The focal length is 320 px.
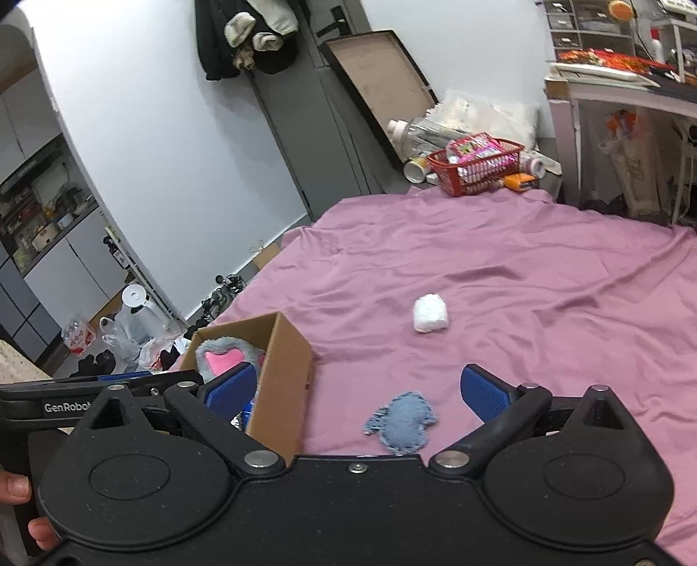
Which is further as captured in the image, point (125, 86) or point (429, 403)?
point (125, 86)

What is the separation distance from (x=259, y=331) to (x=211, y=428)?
1.152ft

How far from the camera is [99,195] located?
3.291 ft

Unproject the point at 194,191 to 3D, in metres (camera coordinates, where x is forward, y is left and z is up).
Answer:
(1.328, 0.756, 0.440)

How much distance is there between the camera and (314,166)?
157.4 cm

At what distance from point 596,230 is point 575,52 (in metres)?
0.47

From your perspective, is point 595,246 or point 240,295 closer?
point 595,246

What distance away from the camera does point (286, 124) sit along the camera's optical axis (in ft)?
4.84

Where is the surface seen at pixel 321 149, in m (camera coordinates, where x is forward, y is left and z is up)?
(1.463, 0.174, 0.659)

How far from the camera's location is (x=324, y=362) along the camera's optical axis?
0.43m

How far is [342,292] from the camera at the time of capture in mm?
514

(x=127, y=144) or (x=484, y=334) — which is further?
(x=127, y=144)

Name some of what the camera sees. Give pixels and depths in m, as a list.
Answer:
- pink sheet (545,279): 0.380 m
- cardboard box (285,375): 0.347 m

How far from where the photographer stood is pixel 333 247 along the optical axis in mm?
617

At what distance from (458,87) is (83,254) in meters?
2.58

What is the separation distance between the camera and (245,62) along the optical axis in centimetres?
107.4

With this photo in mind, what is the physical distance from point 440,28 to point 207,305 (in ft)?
4.67

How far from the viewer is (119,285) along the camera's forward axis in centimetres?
206.7
